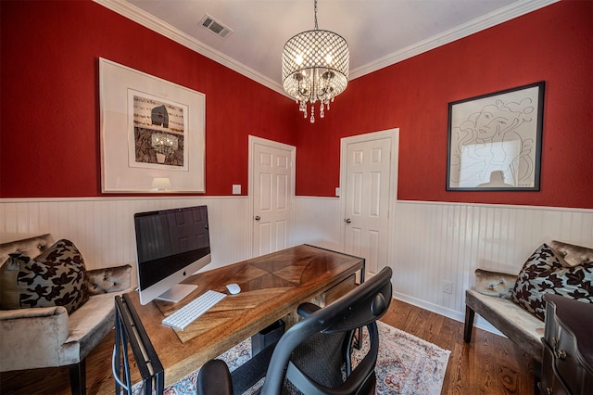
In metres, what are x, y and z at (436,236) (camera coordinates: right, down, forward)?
(1.53, 0.43, 2.36)

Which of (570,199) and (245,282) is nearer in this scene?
(245,282)

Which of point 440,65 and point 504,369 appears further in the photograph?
point 440,65

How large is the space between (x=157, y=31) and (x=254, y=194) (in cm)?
208

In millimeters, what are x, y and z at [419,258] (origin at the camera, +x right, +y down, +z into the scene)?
(1415, 699, 2486)

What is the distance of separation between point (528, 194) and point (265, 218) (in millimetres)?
2934

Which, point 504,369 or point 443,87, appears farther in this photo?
point 443,87

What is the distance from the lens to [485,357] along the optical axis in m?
1.69

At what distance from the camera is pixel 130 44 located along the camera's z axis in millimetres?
2055

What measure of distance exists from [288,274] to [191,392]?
0.96 metres

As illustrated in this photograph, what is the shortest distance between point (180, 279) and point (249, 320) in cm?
46

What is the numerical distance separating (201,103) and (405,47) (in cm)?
246

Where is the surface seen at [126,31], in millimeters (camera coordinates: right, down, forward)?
(-1598, -1554, 2027)

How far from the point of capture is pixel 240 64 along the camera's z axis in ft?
9.42

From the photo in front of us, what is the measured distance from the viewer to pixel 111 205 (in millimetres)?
1996

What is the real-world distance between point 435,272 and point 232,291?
225 centimetres

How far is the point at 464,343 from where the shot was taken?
185 cm

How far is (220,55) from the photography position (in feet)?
8.76

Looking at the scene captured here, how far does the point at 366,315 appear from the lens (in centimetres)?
58

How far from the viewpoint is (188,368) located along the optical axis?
715 millimetres

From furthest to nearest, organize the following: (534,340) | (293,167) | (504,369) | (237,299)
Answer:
(293,167), (504,369), (534,340), (237,299)

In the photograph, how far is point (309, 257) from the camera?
1.80 metres

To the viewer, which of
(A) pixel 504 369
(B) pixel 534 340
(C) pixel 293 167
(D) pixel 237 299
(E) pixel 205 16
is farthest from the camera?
(C) pixel 293 167
